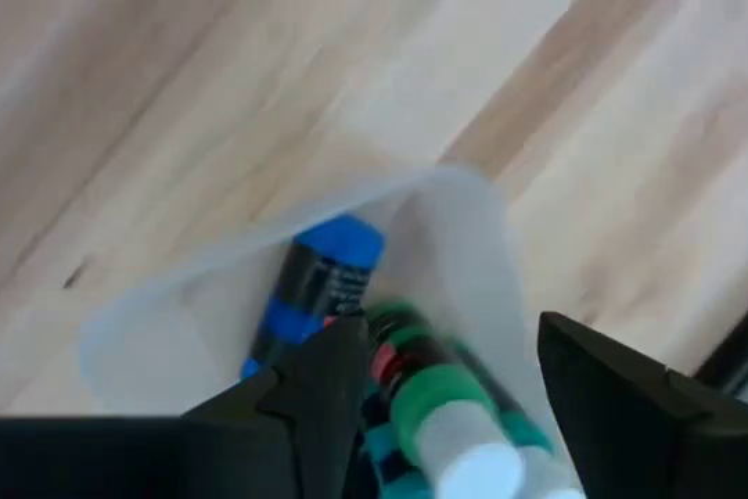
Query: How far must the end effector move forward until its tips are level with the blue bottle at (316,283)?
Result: 6 cm
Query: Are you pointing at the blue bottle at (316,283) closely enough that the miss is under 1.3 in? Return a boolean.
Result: false
